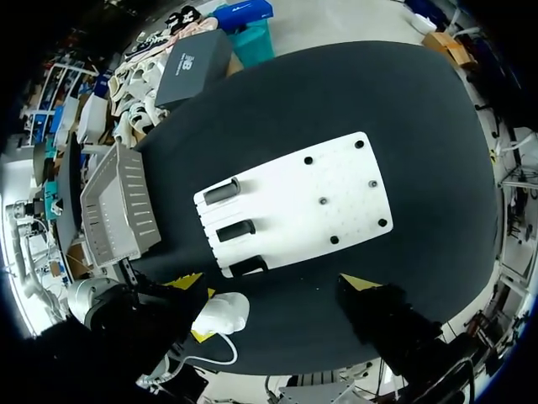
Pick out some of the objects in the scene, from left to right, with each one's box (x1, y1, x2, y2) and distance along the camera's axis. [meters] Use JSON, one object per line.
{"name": "white shoe", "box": [129, 103, 154, 136], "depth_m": 0.489}
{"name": "white shoe", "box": [144, 90, 167, 126], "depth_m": 0.512}
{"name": "white plastic board", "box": [193, 132, 393, 276], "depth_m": 0.244}

